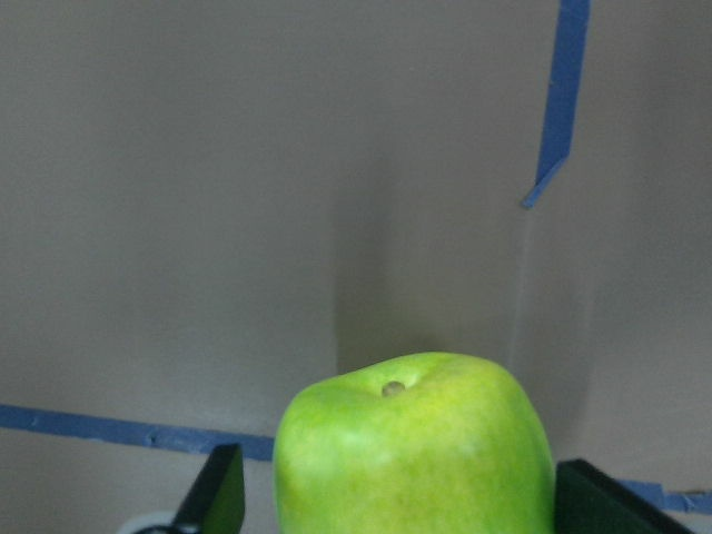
> What's the gripper-frame vertical offset between the gripper's line and the green apple at (416, 444) in inches?
up 0.6
